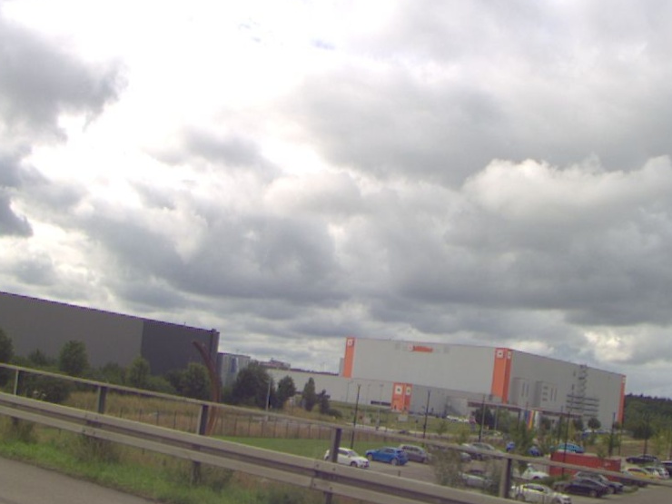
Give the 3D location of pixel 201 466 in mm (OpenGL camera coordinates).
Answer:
(-1630, -2463, -10521)

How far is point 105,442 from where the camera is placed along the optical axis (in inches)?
465

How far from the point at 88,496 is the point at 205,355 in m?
60.0

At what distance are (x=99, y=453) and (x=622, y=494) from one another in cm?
7110

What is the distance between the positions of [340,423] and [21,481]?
143 inches

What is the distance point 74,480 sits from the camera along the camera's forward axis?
10.5 meters

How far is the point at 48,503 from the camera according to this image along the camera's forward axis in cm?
844

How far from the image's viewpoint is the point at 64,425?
1212cm

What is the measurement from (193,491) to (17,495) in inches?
81.5

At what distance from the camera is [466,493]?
27.7 feet

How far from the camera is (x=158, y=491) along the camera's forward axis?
10.2 metres

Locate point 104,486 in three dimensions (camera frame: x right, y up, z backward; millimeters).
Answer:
(-2787, -2689, -10426)

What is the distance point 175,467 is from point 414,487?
3.55 m

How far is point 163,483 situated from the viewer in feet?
34.4

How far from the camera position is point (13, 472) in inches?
408

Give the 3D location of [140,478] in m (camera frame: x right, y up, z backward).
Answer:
(-2.39, -2.64, -10.64)

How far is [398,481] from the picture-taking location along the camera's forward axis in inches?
348
